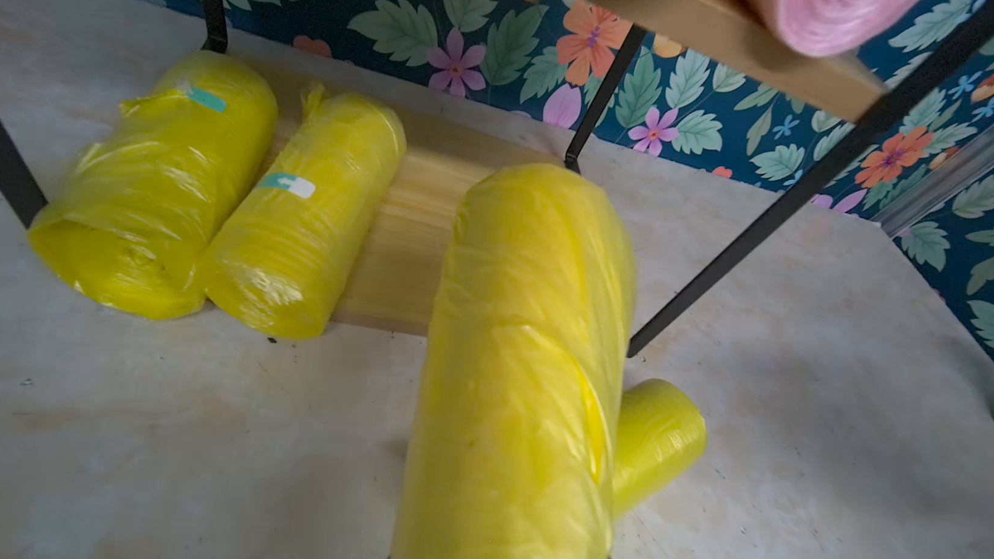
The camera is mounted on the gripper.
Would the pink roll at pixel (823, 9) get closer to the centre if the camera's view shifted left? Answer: no
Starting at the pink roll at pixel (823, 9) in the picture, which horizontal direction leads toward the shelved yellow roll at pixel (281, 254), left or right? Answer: left
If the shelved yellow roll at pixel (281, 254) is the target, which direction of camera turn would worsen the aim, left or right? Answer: right
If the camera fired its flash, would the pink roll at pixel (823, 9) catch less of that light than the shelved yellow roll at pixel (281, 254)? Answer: no
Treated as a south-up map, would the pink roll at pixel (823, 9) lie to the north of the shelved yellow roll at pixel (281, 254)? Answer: no
